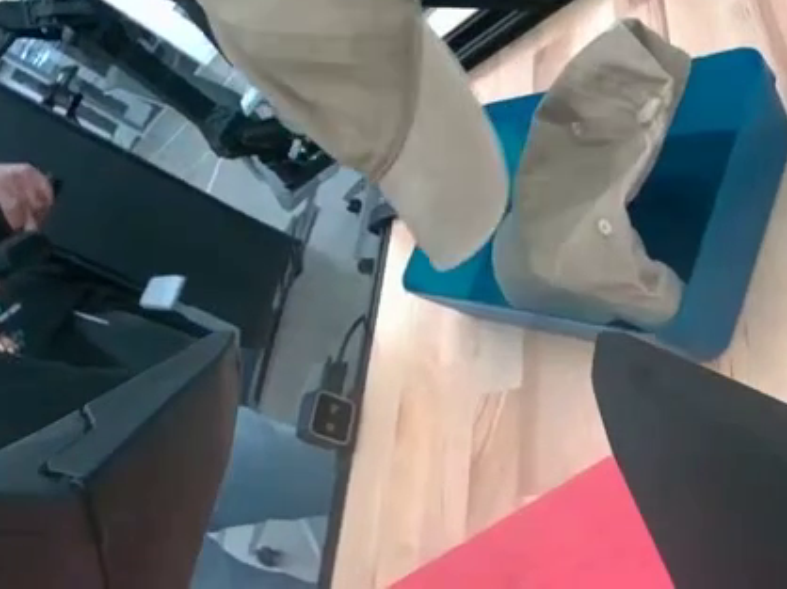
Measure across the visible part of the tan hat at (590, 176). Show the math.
Physical size ≈ 16.8 cm
Edges: (585, 318), (596, 40)
Size in the image = √((596 − 585)² + (318 − 40)²) = 278 px
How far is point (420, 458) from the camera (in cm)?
51.6
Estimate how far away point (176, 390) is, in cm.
7.7
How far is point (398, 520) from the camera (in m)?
0.51
